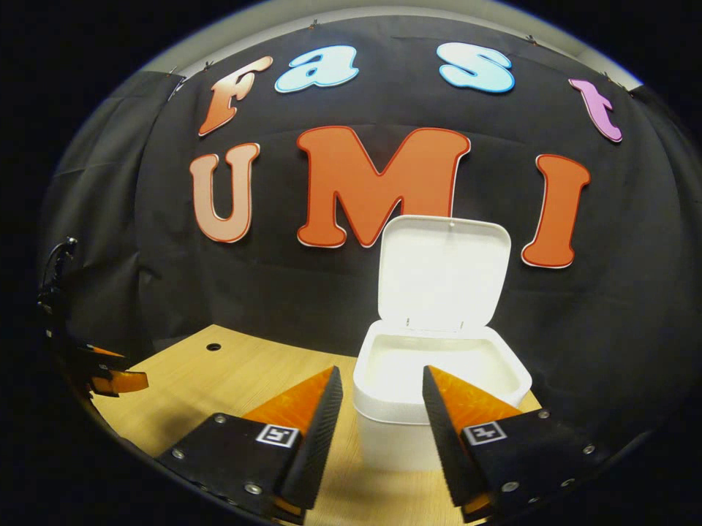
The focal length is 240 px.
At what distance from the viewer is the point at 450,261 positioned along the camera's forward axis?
307 millimetres

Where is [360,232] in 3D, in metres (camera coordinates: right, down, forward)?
(0.019, -0.068, 0.457)

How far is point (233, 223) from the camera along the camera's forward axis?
1.759ft

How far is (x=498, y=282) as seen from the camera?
0.964ft

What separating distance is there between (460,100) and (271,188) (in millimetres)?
462

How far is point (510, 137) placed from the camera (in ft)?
1.061

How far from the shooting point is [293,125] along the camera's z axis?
1.400ft

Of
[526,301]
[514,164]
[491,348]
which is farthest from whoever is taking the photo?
[526,301]

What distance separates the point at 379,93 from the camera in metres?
0.366

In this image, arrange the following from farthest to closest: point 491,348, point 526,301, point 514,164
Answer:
point 526,301 → point 514,164 → point 491,348

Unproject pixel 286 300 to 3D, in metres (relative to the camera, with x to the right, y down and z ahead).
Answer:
(-0.164, 0.105, 0.566)

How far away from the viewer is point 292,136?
435mm

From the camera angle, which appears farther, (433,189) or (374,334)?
(433,189)

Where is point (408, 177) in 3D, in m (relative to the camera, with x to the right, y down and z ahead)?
(0.103, -0.181, 0.400)

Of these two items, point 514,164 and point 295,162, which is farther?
point 295,162

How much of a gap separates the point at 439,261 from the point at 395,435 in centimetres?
26.5

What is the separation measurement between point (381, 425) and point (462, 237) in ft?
0.930

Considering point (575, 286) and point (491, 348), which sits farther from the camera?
point (575, 286)

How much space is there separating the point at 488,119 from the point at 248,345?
878 millimetres

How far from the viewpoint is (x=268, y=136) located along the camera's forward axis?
1.470 feet

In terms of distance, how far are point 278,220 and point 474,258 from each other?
0.405 metres

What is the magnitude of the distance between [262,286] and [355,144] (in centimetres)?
43.6

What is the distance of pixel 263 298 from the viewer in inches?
23.06
